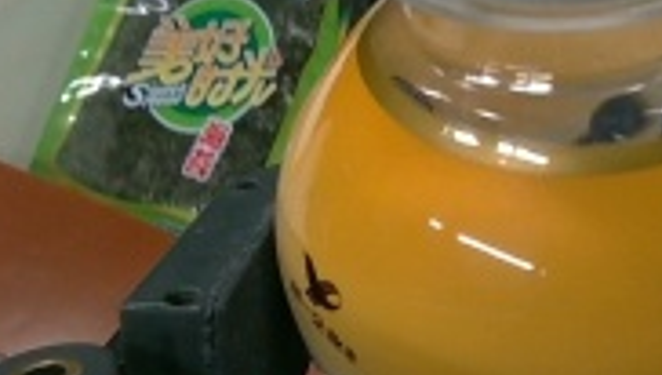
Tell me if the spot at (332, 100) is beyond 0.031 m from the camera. Yes.
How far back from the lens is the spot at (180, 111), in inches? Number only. 11.0
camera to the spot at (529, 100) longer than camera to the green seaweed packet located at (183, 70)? No.
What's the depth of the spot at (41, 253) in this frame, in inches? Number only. 9.0
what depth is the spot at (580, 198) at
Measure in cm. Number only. 6.0
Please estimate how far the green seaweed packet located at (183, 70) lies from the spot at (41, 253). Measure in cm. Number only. 8.2
